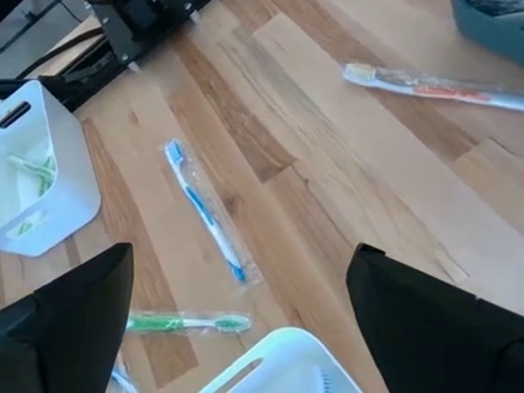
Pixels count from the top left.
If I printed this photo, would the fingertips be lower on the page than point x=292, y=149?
yes

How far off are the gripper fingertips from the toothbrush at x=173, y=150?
36.6 cm

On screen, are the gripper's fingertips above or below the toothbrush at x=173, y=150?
below

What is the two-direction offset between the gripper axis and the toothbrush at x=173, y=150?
left by 4.6 cm, then down by 6.3 cm

